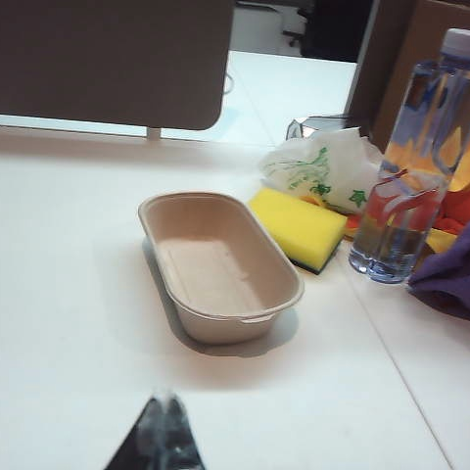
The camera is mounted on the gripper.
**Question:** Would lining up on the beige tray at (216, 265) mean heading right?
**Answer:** yes

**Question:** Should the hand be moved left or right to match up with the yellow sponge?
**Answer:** right

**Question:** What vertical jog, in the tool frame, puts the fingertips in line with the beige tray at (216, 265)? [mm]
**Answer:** down: 177 mm

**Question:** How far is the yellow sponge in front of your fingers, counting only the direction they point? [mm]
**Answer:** 332 mm

